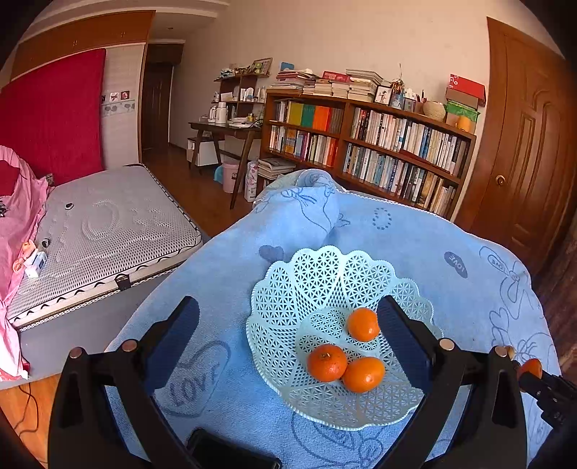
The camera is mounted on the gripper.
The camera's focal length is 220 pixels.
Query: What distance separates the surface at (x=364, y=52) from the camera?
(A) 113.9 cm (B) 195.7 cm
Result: (A) 113.9 cm
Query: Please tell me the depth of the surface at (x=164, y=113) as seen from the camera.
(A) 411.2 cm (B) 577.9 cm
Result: (A) 411.2 cm
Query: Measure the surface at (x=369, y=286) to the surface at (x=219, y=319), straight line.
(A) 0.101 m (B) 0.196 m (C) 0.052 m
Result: (B) 0.196 m
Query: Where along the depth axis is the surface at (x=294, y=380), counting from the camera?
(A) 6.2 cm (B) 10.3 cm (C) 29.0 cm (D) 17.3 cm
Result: (D) 17.3 cm
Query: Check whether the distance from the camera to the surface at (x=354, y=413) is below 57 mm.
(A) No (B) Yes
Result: (A) No
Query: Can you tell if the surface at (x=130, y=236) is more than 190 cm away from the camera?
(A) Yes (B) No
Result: (B) No
